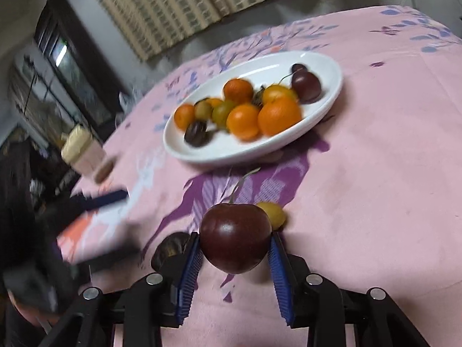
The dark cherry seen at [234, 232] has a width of 3.7cm.
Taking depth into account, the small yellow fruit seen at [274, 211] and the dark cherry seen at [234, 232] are 5.9cm apart.
